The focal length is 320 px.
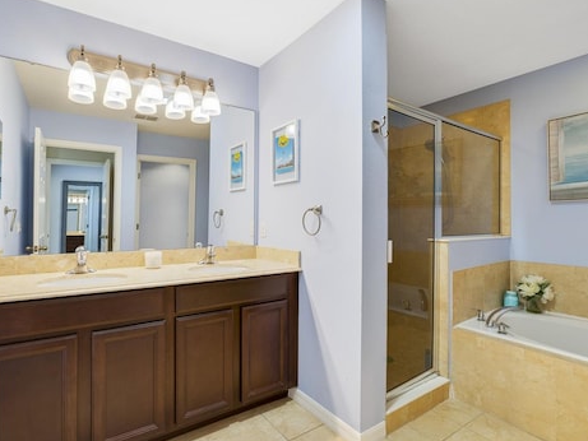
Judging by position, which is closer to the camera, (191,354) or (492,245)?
(191,354)

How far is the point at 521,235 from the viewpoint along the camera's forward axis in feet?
9.69

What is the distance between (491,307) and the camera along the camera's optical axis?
9.16 feet

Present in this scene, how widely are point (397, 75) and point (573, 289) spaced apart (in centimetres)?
223

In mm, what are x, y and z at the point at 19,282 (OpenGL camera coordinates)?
(-1351, -305, -1535)

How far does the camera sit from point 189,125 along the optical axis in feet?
7.62

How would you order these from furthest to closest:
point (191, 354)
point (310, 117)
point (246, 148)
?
1. point (246, 148)
2. point (310, 117)
3. point (191, 354)

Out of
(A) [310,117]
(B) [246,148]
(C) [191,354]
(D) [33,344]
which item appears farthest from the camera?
(B) [246,148]

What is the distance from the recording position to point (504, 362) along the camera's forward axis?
208 cm

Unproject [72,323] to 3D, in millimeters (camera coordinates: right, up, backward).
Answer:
(-992, -458, -1400)

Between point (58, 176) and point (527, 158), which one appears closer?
point (58, 176)

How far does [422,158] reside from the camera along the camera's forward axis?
2.45m

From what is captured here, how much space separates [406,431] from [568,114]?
2660 mm

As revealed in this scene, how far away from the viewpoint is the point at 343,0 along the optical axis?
6.07 ft

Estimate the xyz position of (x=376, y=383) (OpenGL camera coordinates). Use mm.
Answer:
(459, -911, -1828)

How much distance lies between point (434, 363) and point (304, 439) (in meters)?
1.14

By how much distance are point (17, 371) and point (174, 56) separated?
6.55ft

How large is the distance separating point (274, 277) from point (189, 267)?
0.59 m

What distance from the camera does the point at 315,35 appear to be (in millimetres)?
2053

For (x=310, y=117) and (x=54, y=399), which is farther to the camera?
(x=310, y=117)

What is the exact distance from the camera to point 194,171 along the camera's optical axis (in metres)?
2.41

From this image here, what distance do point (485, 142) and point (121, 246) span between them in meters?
3.10

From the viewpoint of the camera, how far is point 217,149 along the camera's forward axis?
2.46 meters
